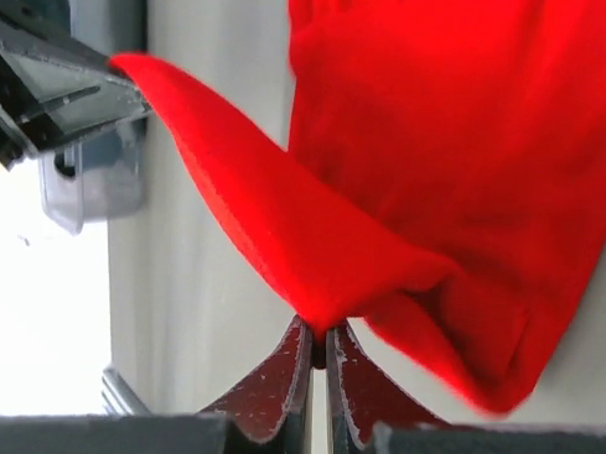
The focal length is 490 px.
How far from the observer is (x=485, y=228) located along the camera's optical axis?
234 millimetres

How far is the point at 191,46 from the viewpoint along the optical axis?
0.53 m

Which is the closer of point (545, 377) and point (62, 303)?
point (545, 377)

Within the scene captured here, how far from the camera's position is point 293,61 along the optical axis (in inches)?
13.86

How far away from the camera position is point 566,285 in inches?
7.94

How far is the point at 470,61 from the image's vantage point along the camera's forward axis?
0.24 m

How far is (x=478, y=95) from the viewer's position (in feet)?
0.77

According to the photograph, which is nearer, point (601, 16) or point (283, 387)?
point (283, 387)

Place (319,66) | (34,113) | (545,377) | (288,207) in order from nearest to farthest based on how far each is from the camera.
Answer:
(288,207)
(545,377)
(34,113)
(319,66)

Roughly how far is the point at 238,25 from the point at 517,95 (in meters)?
0.30

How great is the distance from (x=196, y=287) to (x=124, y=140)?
24.1 cm

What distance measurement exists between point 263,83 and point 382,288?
1.010 feet

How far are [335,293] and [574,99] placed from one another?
0.14 meters

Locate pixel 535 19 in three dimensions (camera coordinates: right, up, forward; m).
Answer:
(0.103, 0.092, 0.212)

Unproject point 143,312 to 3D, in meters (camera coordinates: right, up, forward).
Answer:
(-0.233, -0.126, 0.717)

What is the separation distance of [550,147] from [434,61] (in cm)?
8.4

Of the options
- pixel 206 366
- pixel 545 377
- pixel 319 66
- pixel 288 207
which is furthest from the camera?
pixel 206 366

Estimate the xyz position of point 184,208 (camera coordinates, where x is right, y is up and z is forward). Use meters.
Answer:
(-0.135, 0.020, 0.568)

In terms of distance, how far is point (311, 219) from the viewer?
0.500ft

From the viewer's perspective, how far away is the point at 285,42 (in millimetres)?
385

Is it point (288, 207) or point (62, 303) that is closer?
point (288, 207)

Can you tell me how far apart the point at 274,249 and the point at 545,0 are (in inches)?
6.65

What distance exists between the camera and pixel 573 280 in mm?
200
